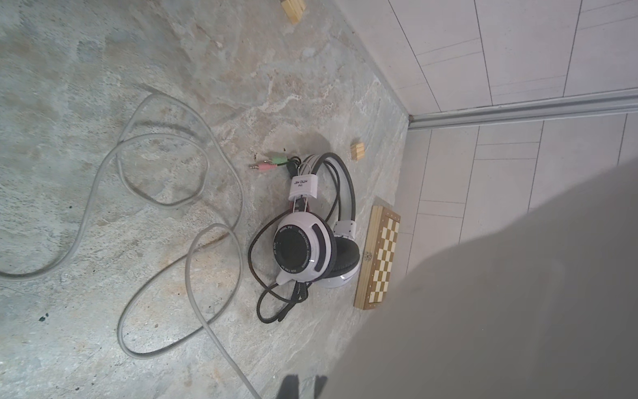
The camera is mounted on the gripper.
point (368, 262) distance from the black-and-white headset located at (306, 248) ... 33 cm
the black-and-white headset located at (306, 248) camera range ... 37 cm
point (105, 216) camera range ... 25 cm
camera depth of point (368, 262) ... 66 cm
